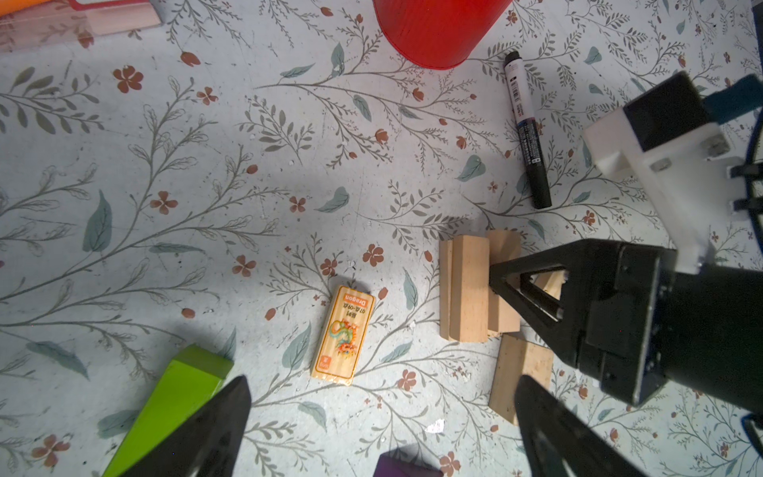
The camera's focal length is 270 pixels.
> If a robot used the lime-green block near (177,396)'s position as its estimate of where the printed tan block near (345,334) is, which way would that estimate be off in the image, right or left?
left
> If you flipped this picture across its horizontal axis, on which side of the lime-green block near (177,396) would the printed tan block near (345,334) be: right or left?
right
